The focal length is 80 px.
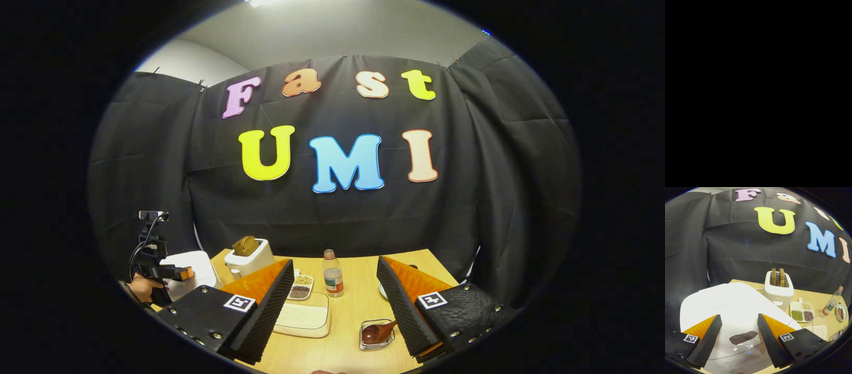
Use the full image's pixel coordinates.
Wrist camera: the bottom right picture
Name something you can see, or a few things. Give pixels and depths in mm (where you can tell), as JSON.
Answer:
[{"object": "white rice cooker", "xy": [732, 303]}, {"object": "white toaster", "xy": [778, 291], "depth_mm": 364}, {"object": "bottle", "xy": [831, 305]}]

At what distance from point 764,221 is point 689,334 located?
0.776 meters

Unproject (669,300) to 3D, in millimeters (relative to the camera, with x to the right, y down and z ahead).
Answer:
(-703, 199, 357)

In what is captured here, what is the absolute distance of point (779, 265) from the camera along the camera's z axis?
686mm

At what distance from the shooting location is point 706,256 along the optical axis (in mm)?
656

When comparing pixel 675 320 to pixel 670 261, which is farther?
pixel 675 320

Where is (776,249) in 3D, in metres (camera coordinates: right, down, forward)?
(0.161, -0.281, 0.619)

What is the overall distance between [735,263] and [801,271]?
0.614 metres

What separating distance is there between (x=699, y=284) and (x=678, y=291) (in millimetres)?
230

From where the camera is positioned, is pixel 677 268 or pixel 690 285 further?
pixel 690 285

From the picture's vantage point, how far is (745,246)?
63.3cm

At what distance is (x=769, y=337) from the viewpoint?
0.080 meters

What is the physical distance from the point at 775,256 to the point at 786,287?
0.374 m

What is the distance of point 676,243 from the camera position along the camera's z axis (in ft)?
1.105

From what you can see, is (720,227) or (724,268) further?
(724,268)

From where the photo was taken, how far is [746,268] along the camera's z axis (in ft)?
2.406

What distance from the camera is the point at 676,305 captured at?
415 millimetres

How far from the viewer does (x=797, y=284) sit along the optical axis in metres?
0.740
